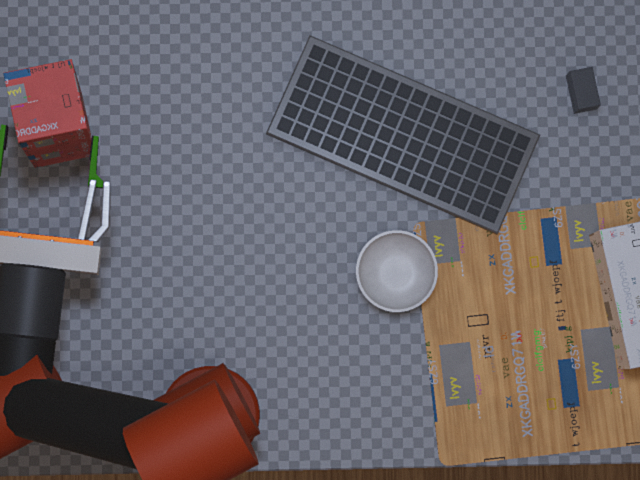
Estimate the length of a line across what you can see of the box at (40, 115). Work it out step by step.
Physical size ≈ 7.2 cm
Opposite edges: (14, 121), (84, 106)
Apparent size = √((84 - 14)² + (121 - 106)²) = 72 px
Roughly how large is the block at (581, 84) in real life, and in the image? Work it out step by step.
Physical size ≈ 5.0 cm
Opposite edges: (578, 69), (587, 110)
Apparent size = √((587 - 578)² + (110 - 69)²) = 42 px
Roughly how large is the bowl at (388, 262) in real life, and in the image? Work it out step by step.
Physical size ≈ 9.5 cm
Opposite edges: (368, 242), (425, 299)
Apparent size = √((425 - 368)² + (299 - 242)²) = 81 px
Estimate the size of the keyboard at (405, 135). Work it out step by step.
Physical size ≈ 29.9 cm
Opposite edges: (287, 85), (518, 184)
Apparent size = √((518 - 287)² + (184 - 85)²) = 251 px
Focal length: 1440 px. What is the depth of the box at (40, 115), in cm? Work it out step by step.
Depth = focal length · physical size / apparent size = 1440 · 7.2 / 72 = 144.0 cm
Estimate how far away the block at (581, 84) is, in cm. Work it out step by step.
Depth = focal length · physical size / apparent size = 1440 · 5.0 / 42 = 171.4 cm
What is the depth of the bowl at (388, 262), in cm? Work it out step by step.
Depth = focal length · physical size / apparent size = 1440 · 9.5 / 81 = 168.9 cm
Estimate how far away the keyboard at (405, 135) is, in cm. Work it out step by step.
Depth = focal length · physical size / apparent size = 1440 · 29.9 / 251 = 171.5 cm
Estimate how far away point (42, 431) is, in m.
1.444
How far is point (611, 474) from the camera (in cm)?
262.3
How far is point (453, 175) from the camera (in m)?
1.705
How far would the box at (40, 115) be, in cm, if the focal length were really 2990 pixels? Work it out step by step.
Depth = focal length · physical size / apparent size = 2990 · 7.2 / 72 = 299.0 cm
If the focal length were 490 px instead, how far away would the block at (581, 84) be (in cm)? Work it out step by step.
Depth = focal length · physical size / apparent size = 490 · 5.0 / 42 = 58.3 cm
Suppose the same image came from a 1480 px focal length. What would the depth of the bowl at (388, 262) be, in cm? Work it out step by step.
Depth = focal length · physical size / apparent size = 1480 · 9.5 / 81 = 173.6 cm
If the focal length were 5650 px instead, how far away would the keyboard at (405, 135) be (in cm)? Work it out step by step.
Depth = focal length · physical size / apparent size = 5650 · 29.9 / 251 = 673.0 cm
